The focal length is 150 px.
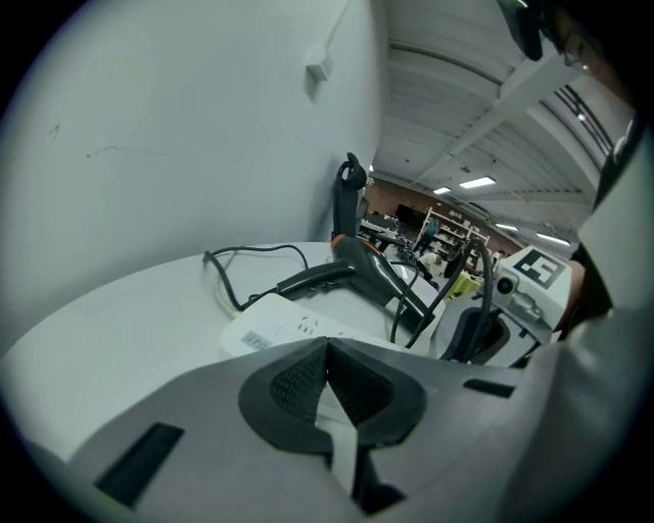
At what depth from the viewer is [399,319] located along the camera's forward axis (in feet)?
0.729

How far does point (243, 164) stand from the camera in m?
0.309

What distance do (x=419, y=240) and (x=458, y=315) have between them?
4.306 metres

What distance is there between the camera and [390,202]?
3907mm

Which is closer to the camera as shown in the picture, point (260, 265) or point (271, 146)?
point (260, 265)

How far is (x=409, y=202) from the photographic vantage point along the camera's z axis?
150.89 inches

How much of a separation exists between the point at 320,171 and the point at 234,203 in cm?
50.8

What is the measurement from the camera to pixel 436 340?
0.108 metres

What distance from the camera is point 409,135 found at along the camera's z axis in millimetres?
2403

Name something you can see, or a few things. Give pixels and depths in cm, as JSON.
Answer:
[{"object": "strip", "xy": [281, 327], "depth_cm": 14.2}]

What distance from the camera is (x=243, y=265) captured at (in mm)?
268

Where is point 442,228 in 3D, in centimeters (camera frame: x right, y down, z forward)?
(320.9, -94.4, 366.9)

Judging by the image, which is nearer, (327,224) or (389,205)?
(327,224)

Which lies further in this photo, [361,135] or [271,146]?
[361,135]

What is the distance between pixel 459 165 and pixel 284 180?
406.9cm

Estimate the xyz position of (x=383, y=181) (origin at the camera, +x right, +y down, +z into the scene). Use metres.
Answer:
(1.578, -2.287, 3.927)

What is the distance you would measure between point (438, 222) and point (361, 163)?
3.597 meters

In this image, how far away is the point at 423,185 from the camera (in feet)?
12.120
